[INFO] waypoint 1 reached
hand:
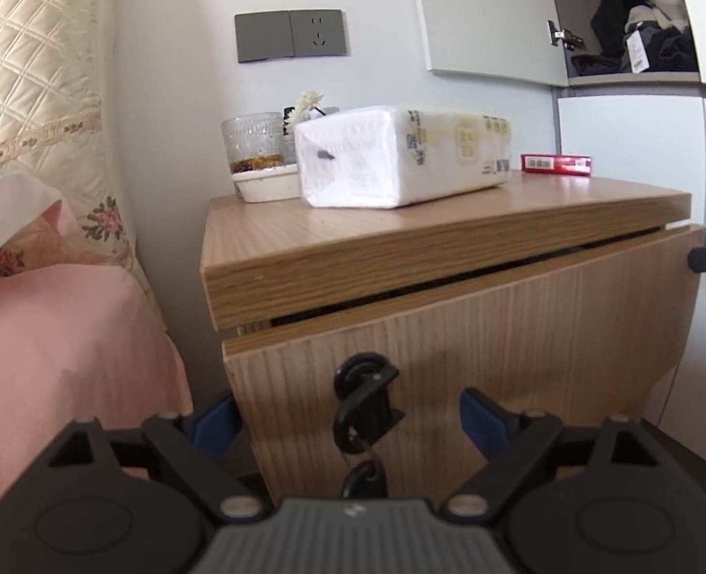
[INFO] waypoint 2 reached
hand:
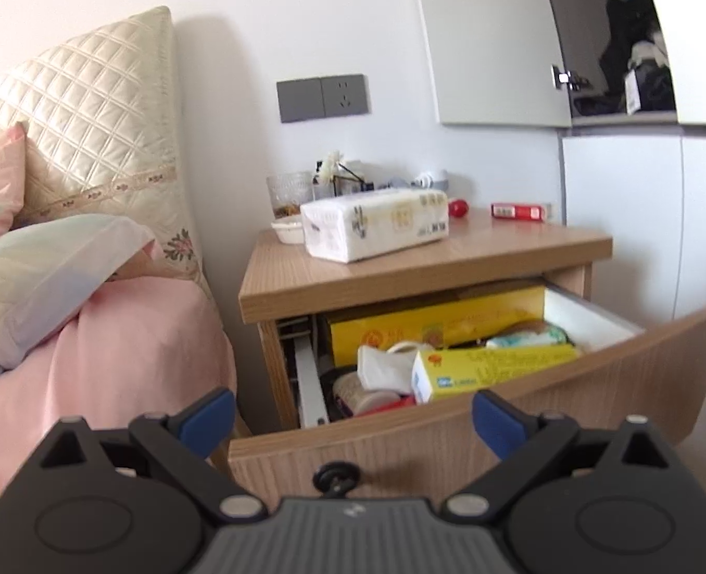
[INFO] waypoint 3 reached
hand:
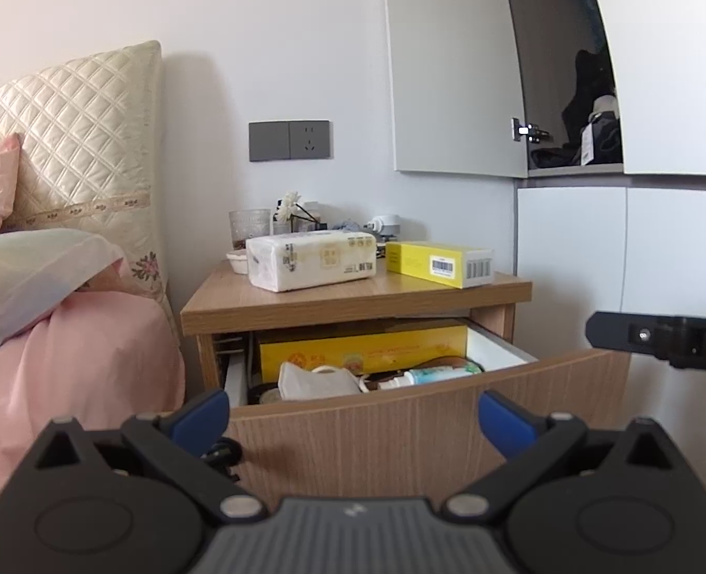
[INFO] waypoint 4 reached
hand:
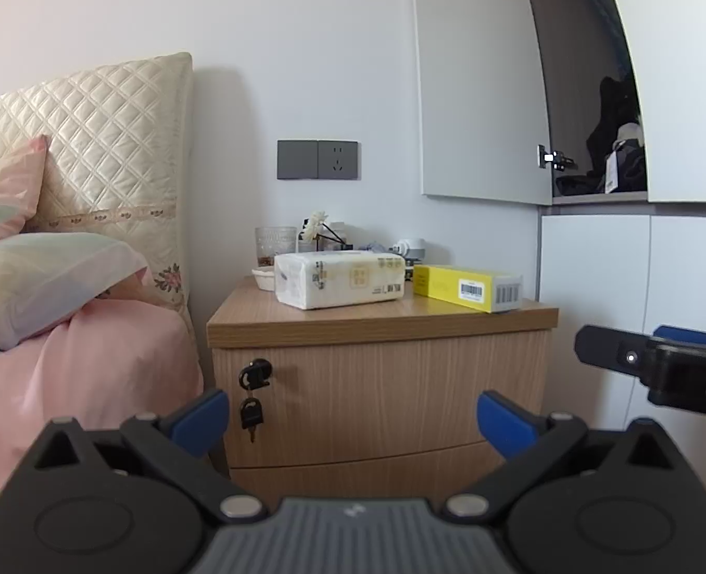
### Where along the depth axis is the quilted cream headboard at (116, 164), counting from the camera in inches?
About 22.9 inches.

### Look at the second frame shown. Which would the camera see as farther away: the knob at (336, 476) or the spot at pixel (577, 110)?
The spot at pixel (577, 110).

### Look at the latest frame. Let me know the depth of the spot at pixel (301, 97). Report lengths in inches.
About 30.0 inches.

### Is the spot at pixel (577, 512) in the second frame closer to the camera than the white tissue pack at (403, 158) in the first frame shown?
Yes.

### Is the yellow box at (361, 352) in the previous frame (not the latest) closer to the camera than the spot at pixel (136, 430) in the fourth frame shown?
No.

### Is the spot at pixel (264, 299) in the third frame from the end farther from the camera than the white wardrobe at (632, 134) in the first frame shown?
No.

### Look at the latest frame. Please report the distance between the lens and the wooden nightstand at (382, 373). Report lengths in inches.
About 15.5 inches.

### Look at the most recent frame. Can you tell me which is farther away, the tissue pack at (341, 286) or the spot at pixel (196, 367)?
The spot at pixel (196, 367).

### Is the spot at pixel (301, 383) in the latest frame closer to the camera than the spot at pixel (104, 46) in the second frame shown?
Yes.

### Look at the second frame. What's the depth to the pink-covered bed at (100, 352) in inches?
About 11.3 inches.

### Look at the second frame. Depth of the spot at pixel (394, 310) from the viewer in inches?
About 15.3 inches.

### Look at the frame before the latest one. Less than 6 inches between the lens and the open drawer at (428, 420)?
No.

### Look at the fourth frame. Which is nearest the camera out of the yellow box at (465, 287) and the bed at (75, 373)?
The bed.

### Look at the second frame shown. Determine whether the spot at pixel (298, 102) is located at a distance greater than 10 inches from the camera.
Yes.

